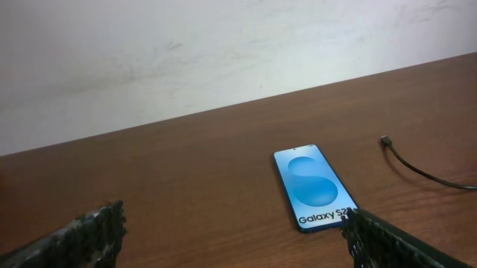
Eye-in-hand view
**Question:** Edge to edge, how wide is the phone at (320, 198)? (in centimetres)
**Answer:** 7

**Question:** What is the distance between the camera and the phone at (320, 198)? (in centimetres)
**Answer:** 31

